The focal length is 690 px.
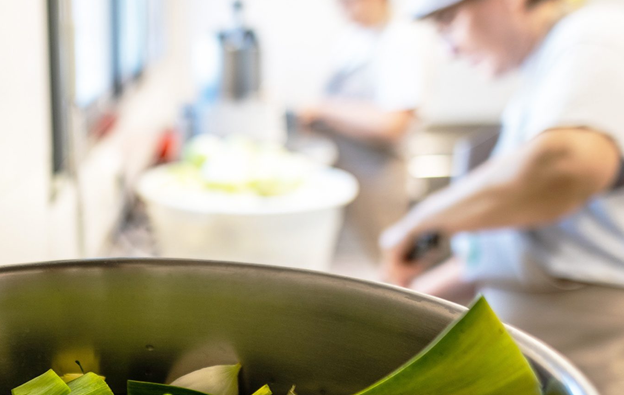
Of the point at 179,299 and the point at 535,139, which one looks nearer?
the point at 179,299

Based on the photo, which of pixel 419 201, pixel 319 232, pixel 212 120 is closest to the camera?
pixel 319 232

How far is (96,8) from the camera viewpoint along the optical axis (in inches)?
78.1

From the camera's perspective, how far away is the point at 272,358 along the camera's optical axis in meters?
0.38

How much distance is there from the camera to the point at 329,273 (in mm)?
384

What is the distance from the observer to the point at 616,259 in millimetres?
1085

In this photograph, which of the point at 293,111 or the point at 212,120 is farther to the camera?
the point at 293,111

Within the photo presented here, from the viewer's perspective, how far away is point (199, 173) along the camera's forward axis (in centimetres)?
138

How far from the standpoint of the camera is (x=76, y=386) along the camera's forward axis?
30 cm

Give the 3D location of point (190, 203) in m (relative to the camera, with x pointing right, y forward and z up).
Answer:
(-0.20, 1.15, -0.01)

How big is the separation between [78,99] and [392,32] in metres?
1.23

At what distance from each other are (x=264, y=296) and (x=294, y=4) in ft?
11.1

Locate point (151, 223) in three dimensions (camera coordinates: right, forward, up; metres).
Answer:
(-0.29, 1.28, -0.05)

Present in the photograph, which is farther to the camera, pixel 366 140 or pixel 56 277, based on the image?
pixel 366 140

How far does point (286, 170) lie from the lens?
1341mm

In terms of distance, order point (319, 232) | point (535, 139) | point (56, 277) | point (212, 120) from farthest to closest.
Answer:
point (212, 120) > point (319, 232) > point (535, 139) > point (56, 277)

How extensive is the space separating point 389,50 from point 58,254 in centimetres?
140

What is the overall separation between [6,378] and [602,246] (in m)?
0.96

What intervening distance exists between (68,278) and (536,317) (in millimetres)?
930

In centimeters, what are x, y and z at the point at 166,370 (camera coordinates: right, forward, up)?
(-8, 39, -10)

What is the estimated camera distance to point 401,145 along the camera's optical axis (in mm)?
2262

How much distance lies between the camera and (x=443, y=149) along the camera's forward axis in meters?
3.45

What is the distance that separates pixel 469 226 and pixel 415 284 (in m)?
0.50
